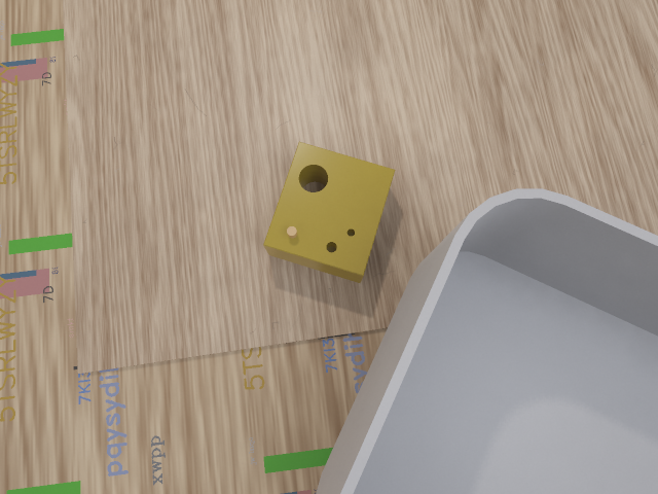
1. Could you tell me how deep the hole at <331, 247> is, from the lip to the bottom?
approximately 1.2 centimetres
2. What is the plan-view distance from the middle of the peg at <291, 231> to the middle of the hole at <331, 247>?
approximately 2.4 centimetres
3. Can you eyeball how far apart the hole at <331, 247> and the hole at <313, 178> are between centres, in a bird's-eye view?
approximately 4.3 centimetres
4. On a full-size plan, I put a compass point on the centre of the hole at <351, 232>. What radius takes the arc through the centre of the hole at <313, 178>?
approximately 4.0 centimetres
